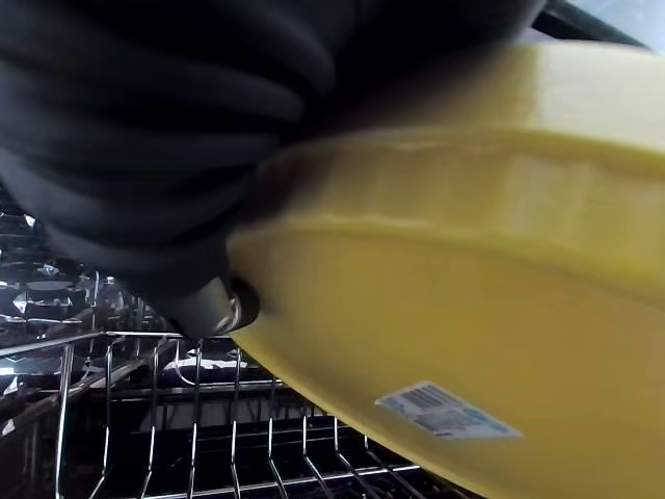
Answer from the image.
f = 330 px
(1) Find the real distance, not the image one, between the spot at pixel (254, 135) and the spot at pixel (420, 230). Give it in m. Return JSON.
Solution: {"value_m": 0.036}
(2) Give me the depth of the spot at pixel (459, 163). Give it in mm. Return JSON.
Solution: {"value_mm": 63}
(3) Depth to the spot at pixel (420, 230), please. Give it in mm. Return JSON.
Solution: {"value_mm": 62}
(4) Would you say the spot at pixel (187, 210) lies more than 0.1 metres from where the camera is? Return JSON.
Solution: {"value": false}
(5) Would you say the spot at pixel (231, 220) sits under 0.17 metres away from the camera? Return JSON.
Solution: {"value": true}
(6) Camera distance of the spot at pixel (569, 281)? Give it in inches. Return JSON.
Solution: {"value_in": 2.4}
